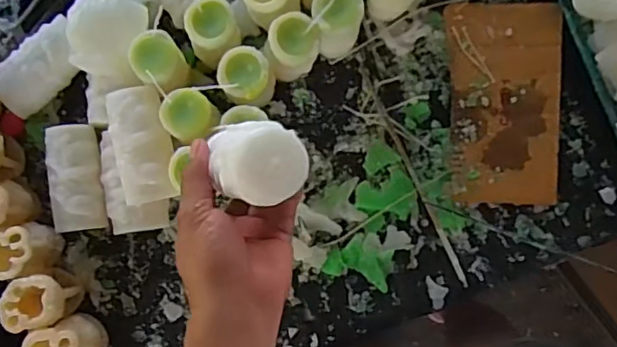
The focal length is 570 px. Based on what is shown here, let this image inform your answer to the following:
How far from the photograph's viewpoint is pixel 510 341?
0.835 meters

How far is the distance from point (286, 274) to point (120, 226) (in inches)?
12.56

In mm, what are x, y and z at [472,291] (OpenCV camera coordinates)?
(379, 279, 1373)

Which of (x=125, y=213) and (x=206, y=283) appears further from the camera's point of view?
(x=125, y=213)

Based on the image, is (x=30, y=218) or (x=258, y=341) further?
(x=30, y=218)

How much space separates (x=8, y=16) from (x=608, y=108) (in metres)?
0.713

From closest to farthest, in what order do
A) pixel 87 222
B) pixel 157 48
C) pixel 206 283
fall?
pixel 206 283
pixel 157 48
pixel 87 222

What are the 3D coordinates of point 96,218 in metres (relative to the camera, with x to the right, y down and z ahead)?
(-0.251, 0.052, 0.647)

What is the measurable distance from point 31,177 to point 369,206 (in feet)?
1.390

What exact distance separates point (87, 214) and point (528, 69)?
1.719ft

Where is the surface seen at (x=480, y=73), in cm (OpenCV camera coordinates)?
(18.7, -10.9, 67.9)

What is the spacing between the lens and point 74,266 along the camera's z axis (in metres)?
0.678

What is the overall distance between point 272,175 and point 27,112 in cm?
44.2

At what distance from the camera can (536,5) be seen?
0.689 metres

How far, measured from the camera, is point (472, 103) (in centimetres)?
67.3

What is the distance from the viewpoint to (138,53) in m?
0.584

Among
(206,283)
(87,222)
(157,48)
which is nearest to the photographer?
(206,283)

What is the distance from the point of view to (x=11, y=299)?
1.974 feet

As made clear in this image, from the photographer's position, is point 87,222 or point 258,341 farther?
point 87,222

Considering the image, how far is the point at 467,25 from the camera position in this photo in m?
0.687

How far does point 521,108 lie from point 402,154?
13.6cm

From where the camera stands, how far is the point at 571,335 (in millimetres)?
1338

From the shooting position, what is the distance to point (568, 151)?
67.0cm
